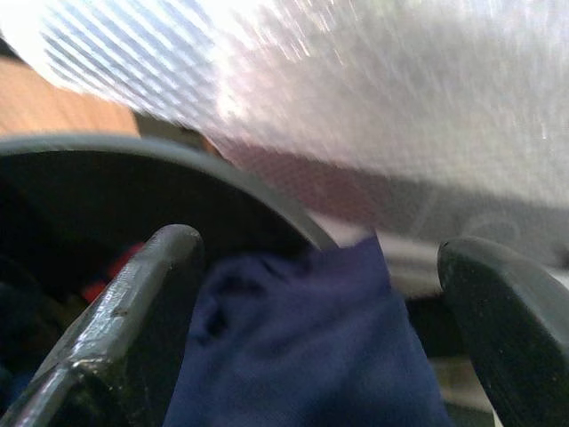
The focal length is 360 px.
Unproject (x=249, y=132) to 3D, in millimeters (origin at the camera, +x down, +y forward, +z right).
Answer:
(-40, 181, -19)

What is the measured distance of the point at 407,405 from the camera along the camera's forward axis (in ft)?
0.371

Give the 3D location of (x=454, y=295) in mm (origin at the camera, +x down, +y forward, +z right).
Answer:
(21, 91, 42)

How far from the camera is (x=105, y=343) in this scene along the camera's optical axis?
0.057 m

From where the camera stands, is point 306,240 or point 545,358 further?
point 306,240

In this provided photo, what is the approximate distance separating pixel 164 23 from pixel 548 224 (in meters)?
0.215

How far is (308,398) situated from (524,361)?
69 mm

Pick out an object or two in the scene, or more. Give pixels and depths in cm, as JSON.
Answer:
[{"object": "navy blue garment", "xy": [302, 357], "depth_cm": 12.3}]

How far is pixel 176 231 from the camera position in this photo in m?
0.091

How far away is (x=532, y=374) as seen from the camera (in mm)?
64

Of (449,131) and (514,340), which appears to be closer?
(514,340)

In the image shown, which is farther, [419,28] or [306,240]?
[306,240]

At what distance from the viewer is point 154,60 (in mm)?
158

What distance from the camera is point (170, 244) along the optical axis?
0.084 m

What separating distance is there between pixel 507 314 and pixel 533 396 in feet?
0.047

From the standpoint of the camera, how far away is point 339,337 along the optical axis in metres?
0.125

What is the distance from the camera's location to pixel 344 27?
125 millimetres

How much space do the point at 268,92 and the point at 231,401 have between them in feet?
0.397
